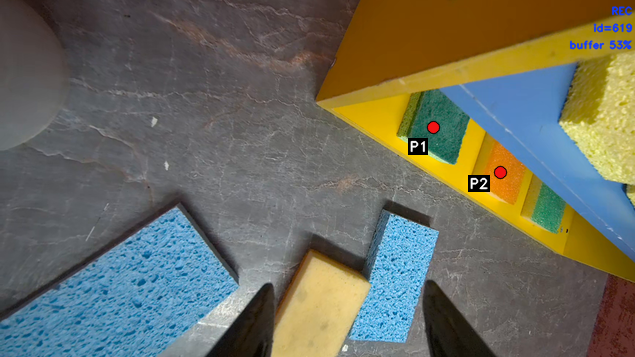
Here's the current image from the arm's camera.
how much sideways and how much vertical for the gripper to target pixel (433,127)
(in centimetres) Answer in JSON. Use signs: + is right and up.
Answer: {"right_cm": 8.7, "up_cm": 0.0}
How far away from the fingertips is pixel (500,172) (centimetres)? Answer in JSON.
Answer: {"answer_cm": 27.9}
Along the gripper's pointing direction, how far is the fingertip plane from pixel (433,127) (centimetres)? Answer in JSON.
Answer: {"answer_cm": 16.8}
